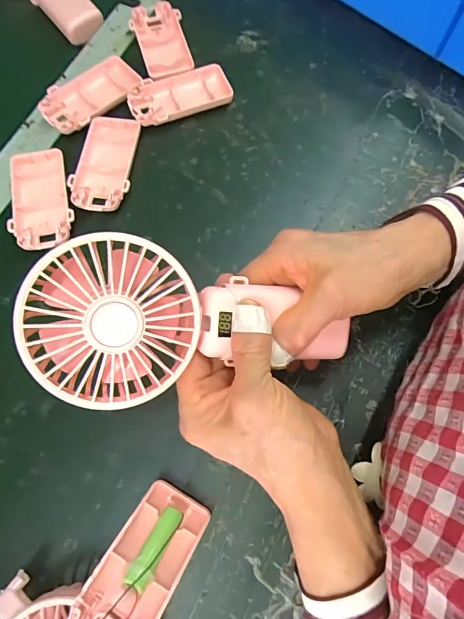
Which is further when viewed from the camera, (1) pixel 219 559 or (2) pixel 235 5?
(2) pixel 235 5

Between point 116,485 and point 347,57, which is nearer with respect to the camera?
point 116,485

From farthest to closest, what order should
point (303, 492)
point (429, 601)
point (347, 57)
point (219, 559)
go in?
point (347, 57), point (219, 559), point (303, 492), point (429, 601)

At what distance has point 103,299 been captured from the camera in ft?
0.638

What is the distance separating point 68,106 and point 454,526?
43.5cm

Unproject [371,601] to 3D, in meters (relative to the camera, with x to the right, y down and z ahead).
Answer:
(0.067, 0.139, 0.190)

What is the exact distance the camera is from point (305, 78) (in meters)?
0.403

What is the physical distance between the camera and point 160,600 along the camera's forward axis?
0.233 m

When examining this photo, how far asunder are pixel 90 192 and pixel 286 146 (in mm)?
186

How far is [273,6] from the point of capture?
0.440 meters

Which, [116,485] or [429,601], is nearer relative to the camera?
[429,601]

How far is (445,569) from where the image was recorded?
0.150m

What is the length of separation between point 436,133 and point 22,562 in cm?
48.9

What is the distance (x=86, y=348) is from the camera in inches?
7.66

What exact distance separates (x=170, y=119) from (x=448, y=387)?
0.324 metres

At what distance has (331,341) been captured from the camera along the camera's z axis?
0.823ft

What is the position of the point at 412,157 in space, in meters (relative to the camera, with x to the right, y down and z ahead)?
(0.167, -0.141, 0.368)

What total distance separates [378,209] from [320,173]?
6.2cm

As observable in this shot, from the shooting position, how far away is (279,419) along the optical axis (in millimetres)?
195

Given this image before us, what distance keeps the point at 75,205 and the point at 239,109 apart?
0.184 metres

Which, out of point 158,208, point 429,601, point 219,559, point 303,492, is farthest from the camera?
point 158,208

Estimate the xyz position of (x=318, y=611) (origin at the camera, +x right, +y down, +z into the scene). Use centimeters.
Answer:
(4.3, 15.0, 19.7)

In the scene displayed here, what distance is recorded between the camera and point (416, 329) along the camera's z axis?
1.049 feet
